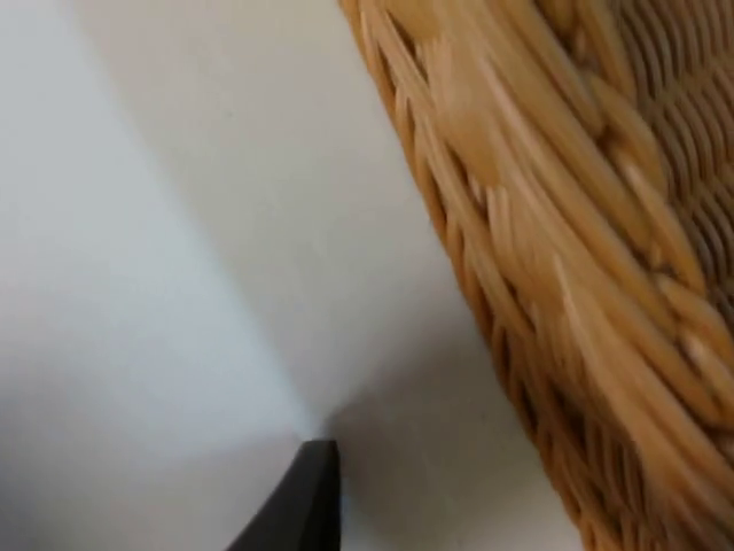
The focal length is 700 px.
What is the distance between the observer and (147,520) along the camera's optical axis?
0.372 ft

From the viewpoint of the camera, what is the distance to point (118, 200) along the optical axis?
4.41 inches

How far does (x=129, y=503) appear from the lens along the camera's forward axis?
112mm

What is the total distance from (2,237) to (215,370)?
3.8cm

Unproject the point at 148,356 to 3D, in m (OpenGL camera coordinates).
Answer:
(-0.036, -0.011, -0.114)

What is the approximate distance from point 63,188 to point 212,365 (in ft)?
0.119

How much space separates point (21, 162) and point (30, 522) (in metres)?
0.053

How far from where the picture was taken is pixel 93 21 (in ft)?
0.362

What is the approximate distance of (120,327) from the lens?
4.40 inches

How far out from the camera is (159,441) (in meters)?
0.115

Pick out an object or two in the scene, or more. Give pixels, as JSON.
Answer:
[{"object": "woven basket wall", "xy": [551, 288]}]

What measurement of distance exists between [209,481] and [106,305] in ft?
0.111

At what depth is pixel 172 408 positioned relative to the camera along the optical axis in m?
0.116

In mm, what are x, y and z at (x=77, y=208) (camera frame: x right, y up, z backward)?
(-45, 12, -109)

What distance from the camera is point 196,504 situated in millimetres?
117
